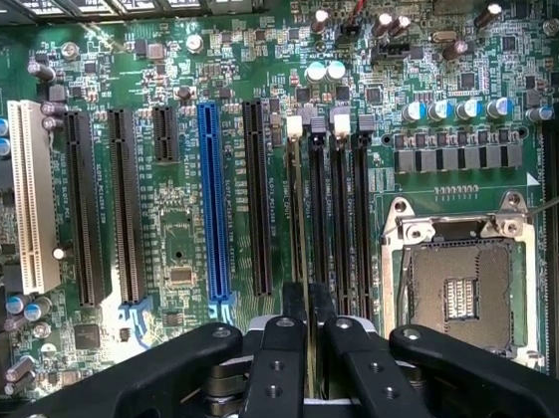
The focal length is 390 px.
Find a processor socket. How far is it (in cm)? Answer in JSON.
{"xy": [460, 289], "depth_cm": 19.0}
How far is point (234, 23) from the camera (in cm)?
18.5
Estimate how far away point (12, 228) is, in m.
0.19
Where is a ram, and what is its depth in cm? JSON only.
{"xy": [299, 223], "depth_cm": 18.7}
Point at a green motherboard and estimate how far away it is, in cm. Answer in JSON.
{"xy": [174, 234], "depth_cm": 18.9}
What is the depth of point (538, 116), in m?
0.18
